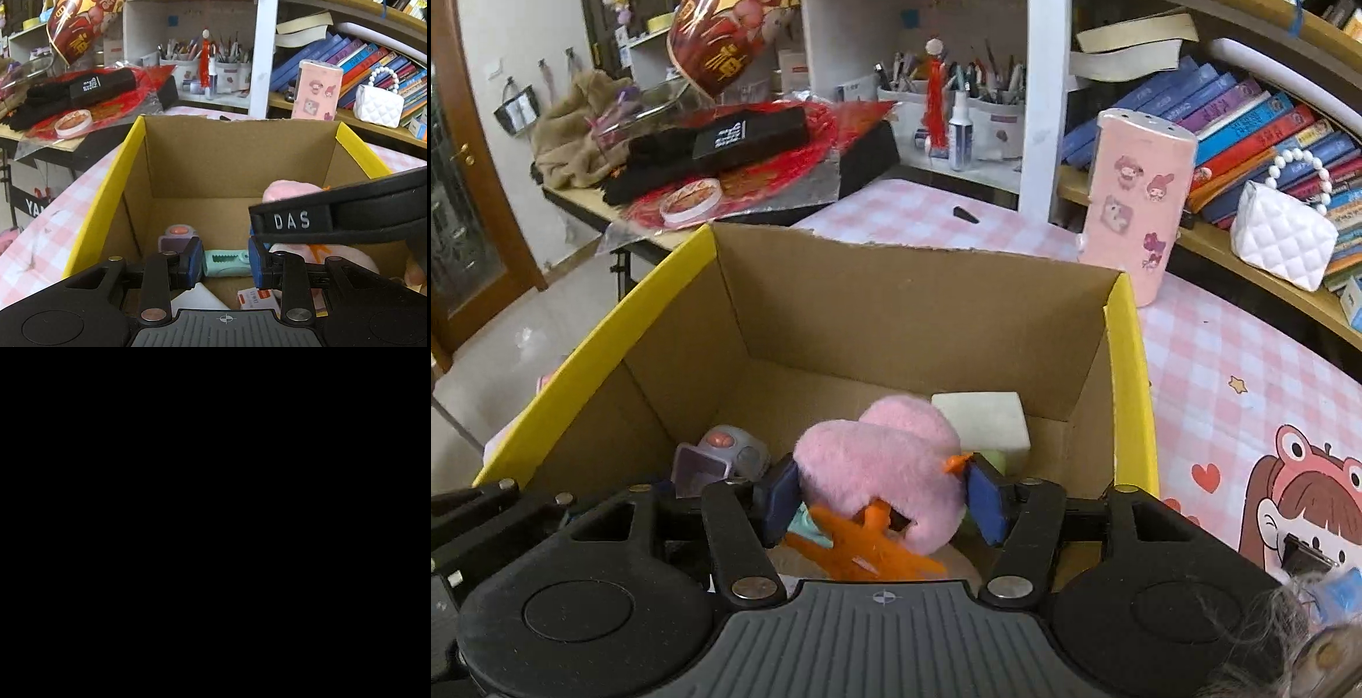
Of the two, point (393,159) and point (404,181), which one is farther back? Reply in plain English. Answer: In this photo, of point (393,159) and point (404,181), the more distant one is point (393,159).
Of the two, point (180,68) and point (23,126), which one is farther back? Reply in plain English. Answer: In this photo, of point (180,68) and point (23,126), the more distant one is point (180,68).
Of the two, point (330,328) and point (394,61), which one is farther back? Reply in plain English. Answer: In this photo, of point (330,328) and point (394,61), the more distant one is point (394,61).
